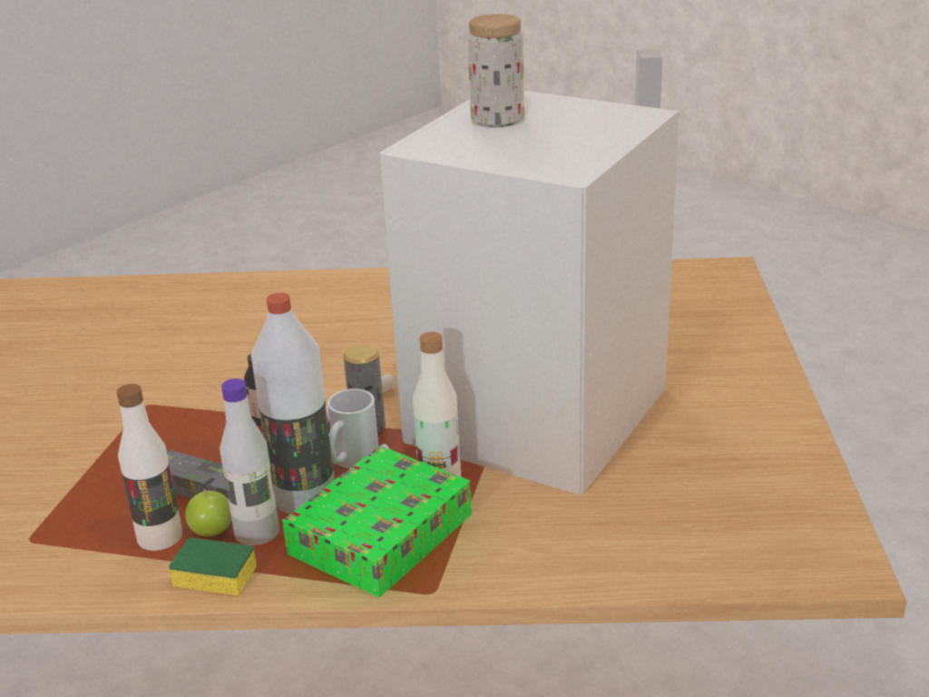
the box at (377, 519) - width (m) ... 0.21
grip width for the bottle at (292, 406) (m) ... 0.09
